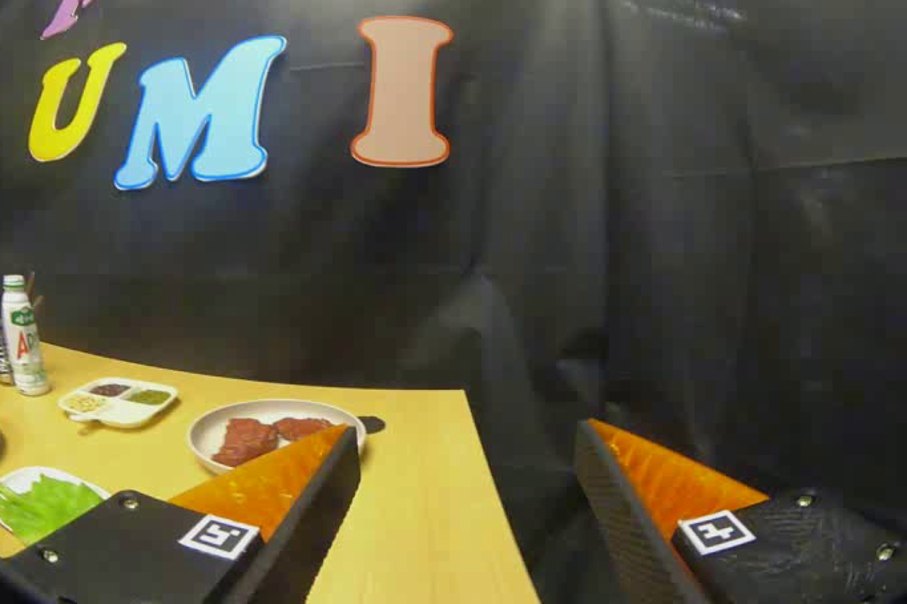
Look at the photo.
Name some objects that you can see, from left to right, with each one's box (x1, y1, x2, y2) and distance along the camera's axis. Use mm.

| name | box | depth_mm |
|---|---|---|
| blue letter M | [114, 36, 286, 190] | 619 |
| white oval plate | [189, 399, 367, 474] | 409 |
| brown meat piece | [213, 418, 279, 467] | 402 |
| brown letter I | [351, 16, 454, 168] | 676 |

